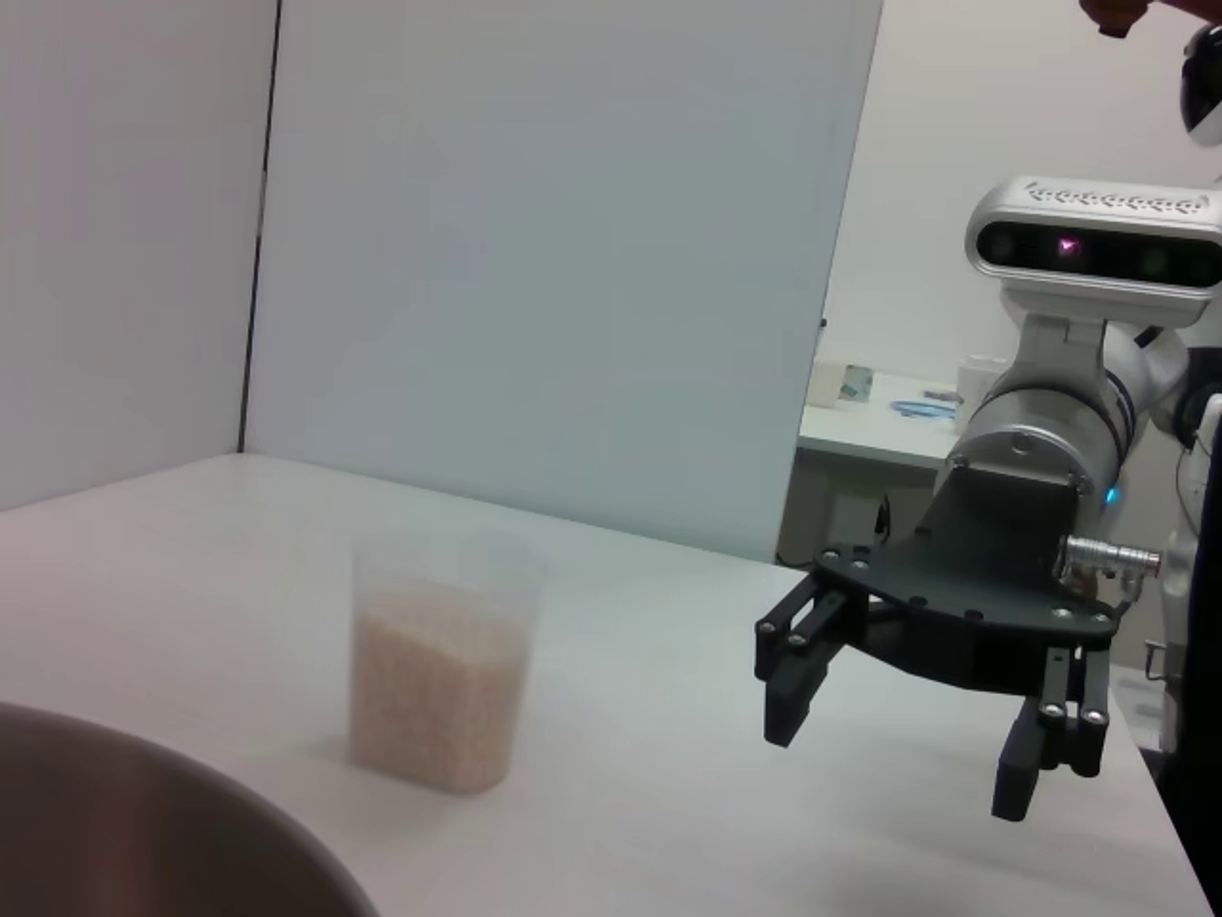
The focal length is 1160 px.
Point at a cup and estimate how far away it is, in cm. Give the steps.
Position in the image: (443, 606)
Endpoints: (351, 659), (527, 664)
Span in pixels = √((527 - 351)² + (664 - 659)²) = 176 px
True span ≈ 6.3 cm
Depth = focal length × true span / span in pixels = 1160 × 6.3 / 176 = 41.5 cm
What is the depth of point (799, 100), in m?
0.717
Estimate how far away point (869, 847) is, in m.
0.416
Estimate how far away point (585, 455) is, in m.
0.793
